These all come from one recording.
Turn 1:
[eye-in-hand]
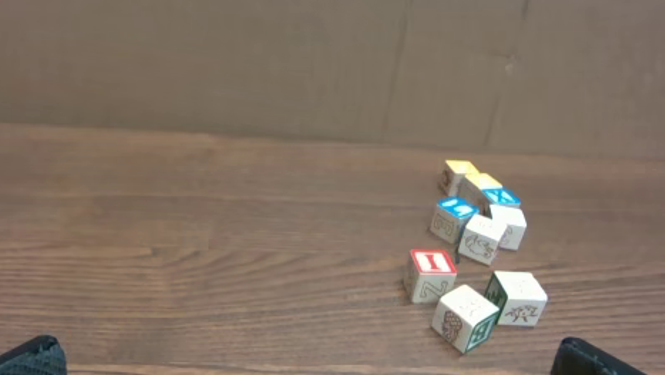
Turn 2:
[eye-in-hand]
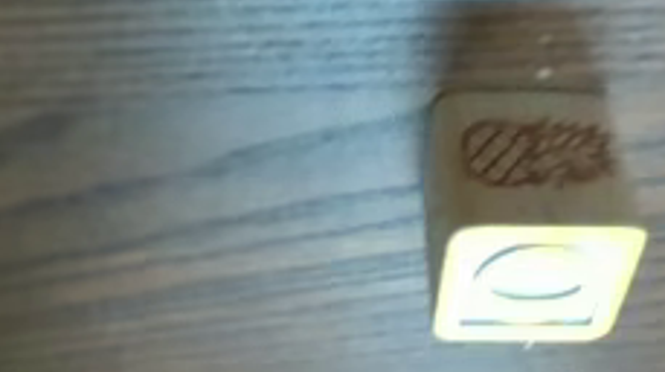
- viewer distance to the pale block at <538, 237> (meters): 0.141
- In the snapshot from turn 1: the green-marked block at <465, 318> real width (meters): 0.043
